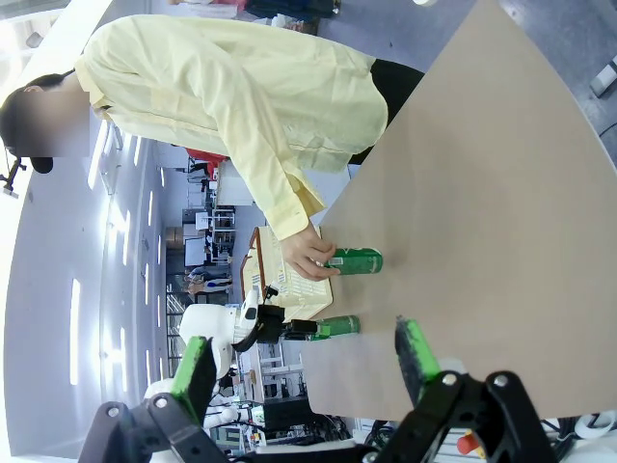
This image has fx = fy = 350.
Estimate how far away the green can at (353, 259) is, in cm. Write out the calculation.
Actual size: about 5.3 cm
Edge pixels: (353, 248), (353, 274)
Apparent size = 274 - 248 = 26 px
Depth = focal length * actual size / apparent size = 350 * 5.3 / 26 = 71.3 cm
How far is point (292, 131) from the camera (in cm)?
82.8
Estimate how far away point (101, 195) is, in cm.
395.1
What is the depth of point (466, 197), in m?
0.503
